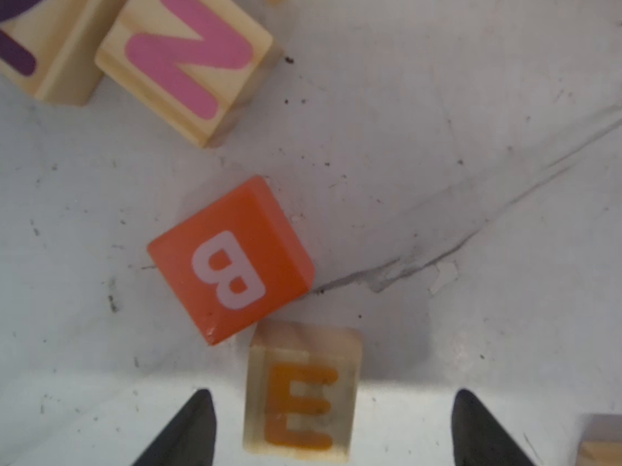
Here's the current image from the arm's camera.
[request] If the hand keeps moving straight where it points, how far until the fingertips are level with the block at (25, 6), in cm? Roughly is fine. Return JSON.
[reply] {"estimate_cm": 3}
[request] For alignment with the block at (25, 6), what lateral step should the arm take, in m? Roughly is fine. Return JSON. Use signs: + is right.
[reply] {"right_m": -0.07}
